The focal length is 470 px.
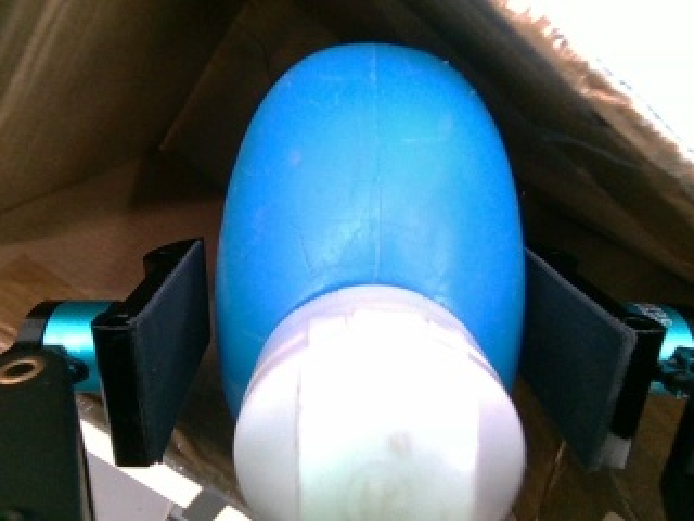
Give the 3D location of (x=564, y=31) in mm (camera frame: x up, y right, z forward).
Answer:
(32, 30, 67)

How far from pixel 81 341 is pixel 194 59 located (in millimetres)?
148

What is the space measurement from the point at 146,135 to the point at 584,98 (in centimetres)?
16.2

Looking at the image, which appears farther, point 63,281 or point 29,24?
point 63,281

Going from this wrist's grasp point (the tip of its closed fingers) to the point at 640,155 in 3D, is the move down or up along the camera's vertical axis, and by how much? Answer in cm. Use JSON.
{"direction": "up", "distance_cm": 2.4}

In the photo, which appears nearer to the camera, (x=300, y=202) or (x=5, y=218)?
(x=300, y=202)

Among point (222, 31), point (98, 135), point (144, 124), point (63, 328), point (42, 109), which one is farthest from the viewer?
point (222, 31)

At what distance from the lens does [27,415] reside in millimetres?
53

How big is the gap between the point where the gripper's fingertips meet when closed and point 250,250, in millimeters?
45

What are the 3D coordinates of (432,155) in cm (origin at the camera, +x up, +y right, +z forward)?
(1.6, 1.3, 7.4)

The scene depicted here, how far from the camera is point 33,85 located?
0.267 ft

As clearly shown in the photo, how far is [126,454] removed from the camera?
0.07 m

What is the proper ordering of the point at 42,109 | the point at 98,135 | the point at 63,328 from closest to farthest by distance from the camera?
the point at 63,328, the point at 42,109, the point at 98,135

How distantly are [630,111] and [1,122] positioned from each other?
0.10 meters

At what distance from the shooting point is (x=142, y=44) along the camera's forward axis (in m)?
0.12

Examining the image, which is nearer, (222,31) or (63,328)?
(63,328)

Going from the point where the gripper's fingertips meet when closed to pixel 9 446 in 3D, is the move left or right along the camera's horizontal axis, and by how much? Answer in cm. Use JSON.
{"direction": "left", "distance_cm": 3.8}

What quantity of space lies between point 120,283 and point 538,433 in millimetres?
112

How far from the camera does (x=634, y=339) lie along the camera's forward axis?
6.9 centimetres

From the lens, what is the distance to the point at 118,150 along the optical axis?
6.17 inches

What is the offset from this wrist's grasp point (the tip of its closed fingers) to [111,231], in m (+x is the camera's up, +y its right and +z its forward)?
(0.016, -0.069, 0.017)

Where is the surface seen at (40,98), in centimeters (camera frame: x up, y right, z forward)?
(3.1, -5.9, 8.6)

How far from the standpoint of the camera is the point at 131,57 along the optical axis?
0.12 m

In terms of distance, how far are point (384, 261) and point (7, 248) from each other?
0.273ft

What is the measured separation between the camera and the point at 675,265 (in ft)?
0.36

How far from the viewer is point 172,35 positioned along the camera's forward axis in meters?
0.14

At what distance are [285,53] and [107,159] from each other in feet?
0.32
